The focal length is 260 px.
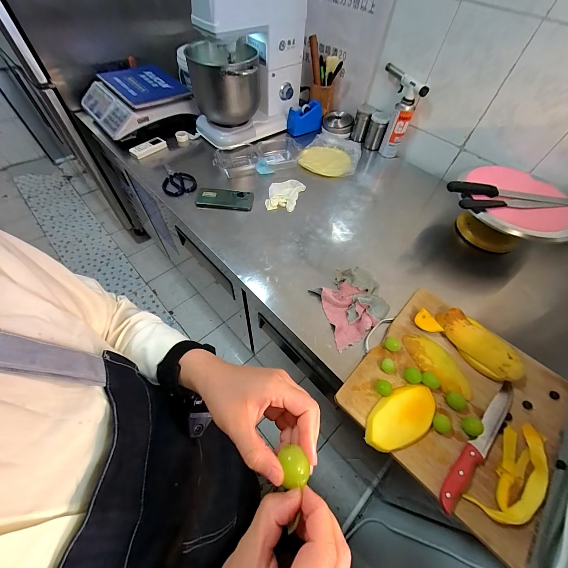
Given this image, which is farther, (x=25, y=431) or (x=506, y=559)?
(x=506, y=559)

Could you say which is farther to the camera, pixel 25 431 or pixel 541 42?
pixel 541 42

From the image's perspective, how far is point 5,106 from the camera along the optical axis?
64.53 inches

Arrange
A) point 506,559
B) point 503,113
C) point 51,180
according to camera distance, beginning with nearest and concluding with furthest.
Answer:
point 506,559 < point 503,113 < point 51,180

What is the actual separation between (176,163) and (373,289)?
0.823m

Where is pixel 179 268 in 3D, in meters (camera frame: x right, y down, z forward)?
(-0.606, -0.090, 1.504)

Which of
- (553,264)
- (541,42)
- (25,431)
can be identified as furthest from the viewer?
(553,264)

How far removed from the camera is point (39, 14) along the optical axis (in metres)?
0.811

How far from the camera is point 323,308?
1.975 feet

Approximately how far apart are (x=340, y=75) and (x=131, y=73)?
30.14 inches

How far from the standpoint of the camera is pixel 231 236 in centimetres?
71.4

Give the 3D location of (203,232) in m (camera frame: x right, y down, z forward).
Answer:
(-0.224, -0.143, 0.720)

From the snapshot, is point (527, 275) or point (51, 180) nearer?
point (527, 275)

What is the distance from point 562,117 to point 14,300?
3.531ft

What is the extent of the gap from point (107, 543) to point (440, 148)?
1.123m

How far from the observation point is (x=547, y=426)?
18.77 inches

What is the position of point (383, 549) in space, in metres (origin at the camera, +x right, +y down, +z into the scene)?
(0.281, 0.752, 0.735)

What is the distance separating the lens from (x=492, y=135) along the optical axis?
75.5 cm

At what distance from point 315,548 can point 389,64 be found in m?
1.122

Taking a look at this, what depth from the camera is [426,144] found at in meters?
0.878

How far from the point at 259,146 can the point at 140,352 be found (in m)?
0.854

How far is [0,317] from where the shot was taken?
0.570 feet

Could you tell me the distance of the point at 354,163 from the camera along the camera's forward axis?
0.876 m
